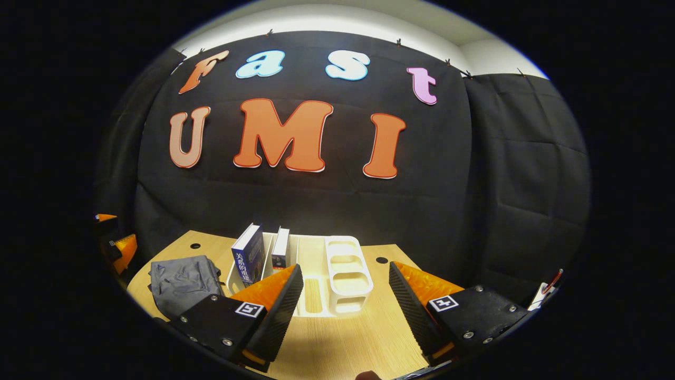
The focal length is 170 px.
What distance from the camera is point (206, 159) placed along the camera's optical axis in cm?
52.9

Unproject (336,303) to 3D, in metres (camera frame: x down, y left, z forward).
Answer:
(0.314, 0.006, 0.343)

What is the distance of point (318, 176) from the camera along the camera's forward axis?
0.639 m

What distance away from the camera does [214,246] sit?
566mm

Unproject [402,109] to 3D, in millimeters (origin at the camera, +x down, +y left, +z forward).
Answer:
(-414, -275, 609)

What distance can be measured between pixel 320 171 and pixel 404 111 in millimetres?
470

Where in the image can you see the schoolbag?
(181, 282)

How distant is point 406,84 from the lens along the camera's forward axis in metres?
0.571

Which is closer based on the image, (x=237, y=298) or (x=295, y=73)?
(x=237, y=298)

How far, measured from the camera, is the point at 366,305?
403 mm

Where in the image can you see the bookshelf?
[345, 274]

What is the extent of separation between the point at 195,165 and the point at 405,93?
38.94 inches

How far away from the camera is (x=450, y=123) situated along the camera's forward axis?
67.0cm

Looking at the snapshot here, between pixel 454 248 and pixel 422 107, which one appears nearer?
pixel 422 107

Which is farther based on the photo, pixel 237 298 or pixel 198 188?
pixel 198 188

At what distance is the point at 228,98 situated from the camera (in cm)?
45.0

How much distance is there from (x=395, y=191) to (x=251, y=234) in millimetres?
601

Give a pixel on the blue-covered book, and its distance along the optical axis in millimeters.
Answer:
[247,258], 298 millimeters

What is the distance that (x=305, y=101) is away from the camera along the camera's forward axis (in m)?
0.527

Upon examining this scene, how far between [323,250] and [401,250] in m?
0.459
